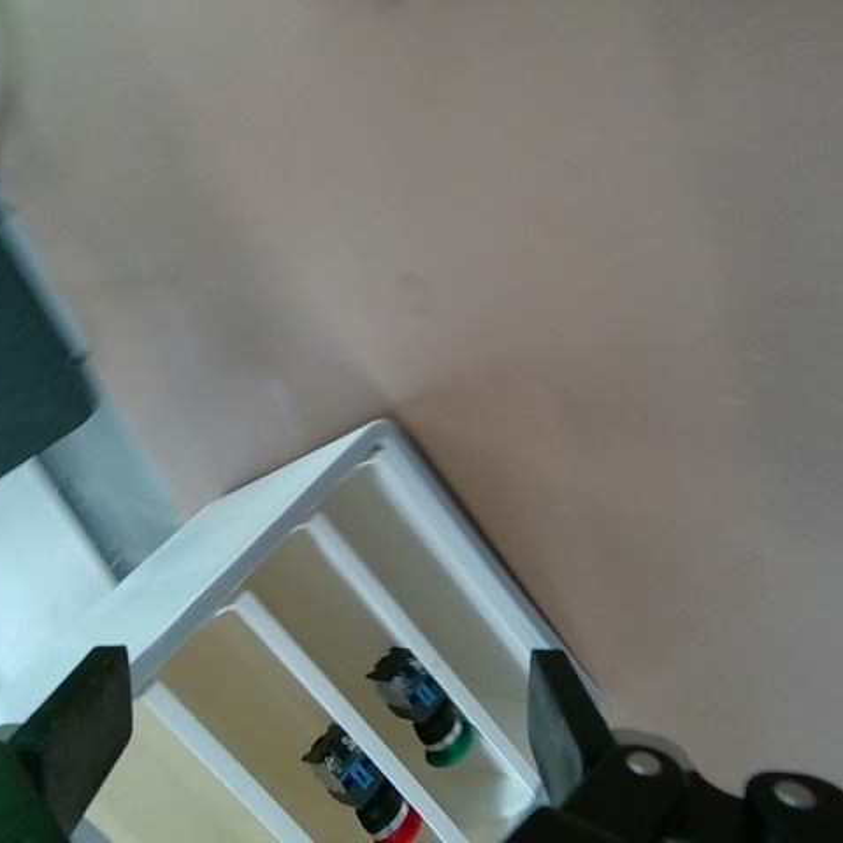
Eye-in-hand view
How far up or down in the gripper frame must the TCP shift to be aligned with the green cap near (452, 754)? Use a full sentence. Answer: In the eye-in-hand camera, the up/down gap between the gripper's aim and the green cap near (452, 754) is 0.178 meters down.
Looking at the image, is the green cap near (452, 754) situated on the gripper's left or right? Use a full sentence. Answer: Relative to the gripper, the green cap near (452, 754) is on the right.
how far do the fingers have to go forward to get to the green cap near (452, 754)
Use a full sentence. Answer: For the fingertips to be even with the green cap near (452, 754), the arm must advance 0.270 meters.
